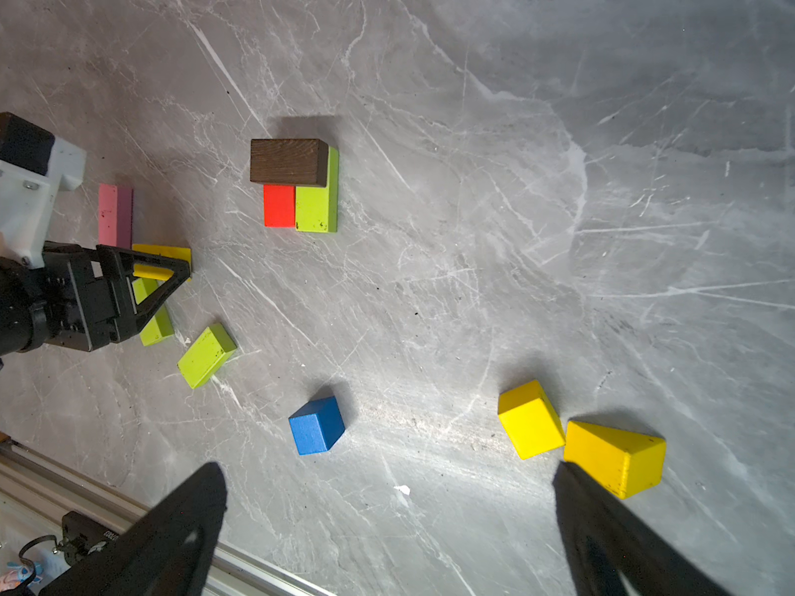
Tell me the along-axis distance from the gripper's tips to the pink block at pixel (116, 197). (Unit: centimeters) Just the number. 27.6
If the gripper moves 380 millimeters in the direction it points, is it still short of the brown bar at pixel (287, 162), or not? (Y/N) N
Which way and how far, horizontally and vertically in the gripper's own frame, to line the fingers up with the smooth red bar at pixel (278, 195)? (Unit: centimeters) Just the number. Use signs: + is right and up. (-8.5, 3.0)
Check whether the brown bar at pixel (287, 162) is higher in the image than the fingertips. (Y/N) Y
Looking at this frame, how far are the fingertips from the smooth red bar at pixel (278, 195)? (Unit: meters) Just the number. 0.229
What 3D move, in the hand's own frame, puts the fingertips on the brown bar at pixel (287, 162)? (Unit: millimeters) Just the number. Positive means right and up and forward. (-70, 55, 196)
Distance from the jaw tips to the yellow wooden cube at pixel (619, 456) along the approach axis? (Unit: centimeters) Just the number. 7.1
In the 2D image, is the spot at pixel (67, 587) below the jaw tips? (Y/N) Y
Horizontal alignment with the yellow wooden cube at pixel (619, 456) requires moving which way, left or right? right
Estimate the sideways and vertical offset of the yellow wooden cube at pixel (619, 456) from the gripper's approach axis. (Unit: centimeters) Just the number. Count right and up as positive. (13.7, -8.3)
